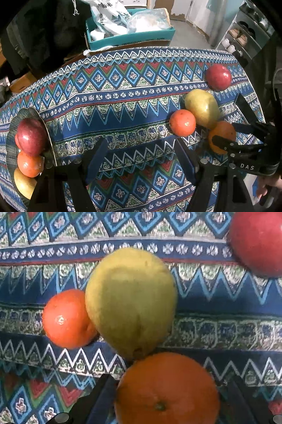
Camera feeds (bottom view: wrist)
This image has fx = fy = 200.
Let's figure out how wide the yellow-green pear at (132, 299) is.
[A] 0.087 metres [B] 0.059 metres
B
Estimate the true distance between the large orange at (167, 403) and the yellow-green pear at (132, 299).
[A] 0.061 metres [B] 0.090 metres
A
